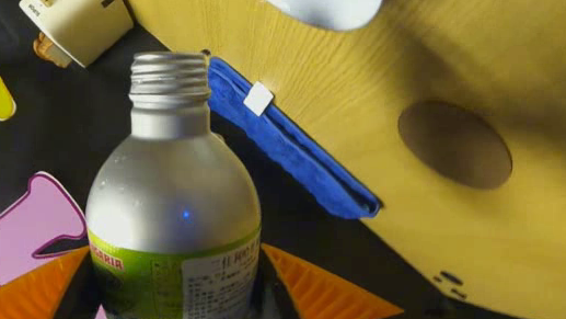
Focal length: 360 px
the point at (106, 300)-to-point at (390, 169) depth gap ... 26.4 cm
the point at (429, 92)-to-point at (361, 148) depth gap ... 16.3 cm
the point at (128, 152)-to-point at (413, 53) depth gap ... 9.3 cm
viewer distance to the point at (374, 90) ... 27.0 cm
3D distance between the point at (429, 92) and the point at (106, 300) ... 22.4 cm
